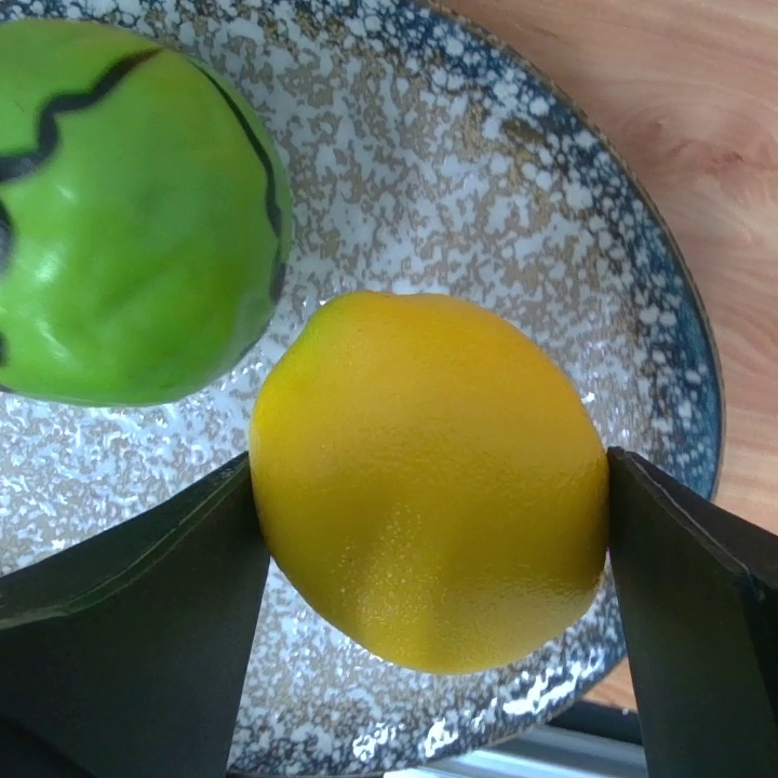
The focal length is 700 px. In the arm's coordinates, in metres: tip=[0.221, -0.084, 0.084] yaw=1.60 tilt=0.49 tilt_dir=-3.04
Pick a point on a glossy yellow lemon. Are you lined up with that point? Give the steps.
Glossy yellow lemon: at (427, 471)
Where the gripper would land: (433, 467)
Gap right in the image: about 0.000 m
Gap up in the image: about 0.015 m
Image right, in the arm's axes = (cos(yaw), sin(yaw)) = (cos(1.60), sin(1.60)) = (-0.029, 1.000)
Image up, in the arm's axes = (-sin(yaw), cos(yaw)) = (-1.000, -0.029)
Move = gap right * image right + gap up * image up = 0.000 * (-0.029, 1.000) + 0.015 * (-1.000, -0.029) = (-0.015, 0.000) m
Target = tip + move = (0.221, -0.084) + (-0.015, 0.000) = (0.206, -0.084) m
Distance to move = sqrt((-0.015)^2 + 0.000^2) = 0.015 m
Lined up (within 0.02 m)? 0.015 < 0.02, so yes
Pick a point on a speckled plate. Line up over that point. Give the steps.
Speckled plate: at (517, 195)
Where the gripper would land: (433, 467)
Gap right in the image: about 0.019 m
Gap up in the image: about 0.049 m
Image right, in the arm's axes = (cos(yaw), sin(yaw)) = (cos(1.60), sin(1.60)) = (-0.029, 1.000)
Image up, in the arm's axes = (-sin(yaw), cos(yaw)) = (-1.000, -0.029)
Move = gap right * image right + gap up * image up = 0.019 * (-0.029, 1.000) + 0.049 * (-1.000, -0.029) = (-0.050, 0.018) m
Target = tip + move = (0.221, -0.084) + (-0.050, 0.018) = (0.171, -0.066) m
Distance to move = sqrt((-0.050)^2 + 0.018^2) = 0.053 m
Lined up before the move (within 0.02 m)? 0.053 >= 0.02, so no
